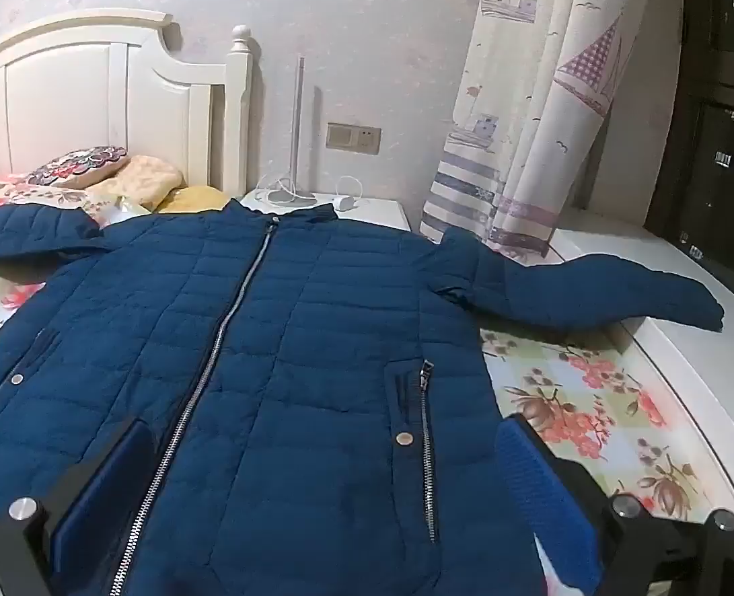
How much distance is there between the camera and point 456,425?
0.320 meters

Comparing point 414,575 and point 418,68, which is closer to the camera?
point 414,575

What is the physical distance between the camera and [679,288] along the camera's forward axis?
0.468 meters

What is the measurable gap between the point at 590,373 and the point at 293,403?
0.347 metres

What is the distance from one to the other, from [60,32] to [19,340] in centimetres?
137.1

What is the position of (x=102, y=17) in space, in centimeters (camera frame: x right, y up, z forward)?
(-84.0, 93.9, 93.6)

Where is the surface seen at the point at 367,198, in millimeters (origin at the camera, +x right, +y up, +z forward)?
(3, 327, 1357)

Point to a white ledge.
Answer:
[730, 400]

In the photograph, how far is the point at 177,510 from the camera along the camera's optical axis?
21.2 centimetres

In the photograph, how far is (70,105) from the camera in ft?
3.633

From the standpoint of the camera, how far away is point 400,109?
1245 millimetres

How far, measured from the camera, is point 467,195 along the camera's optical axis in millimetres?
1049

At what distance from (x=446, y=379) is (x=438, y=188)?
0.830 m

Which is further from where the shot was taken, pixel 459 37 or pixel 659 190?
pixel 459 37

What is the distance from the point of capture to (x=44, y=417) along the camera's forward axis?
0.792 feet

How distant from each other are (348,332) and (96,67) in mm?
1377

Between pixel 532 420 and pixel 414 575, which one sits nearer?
pixel 414 575

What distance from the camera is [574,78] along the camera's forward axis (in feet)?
1.792
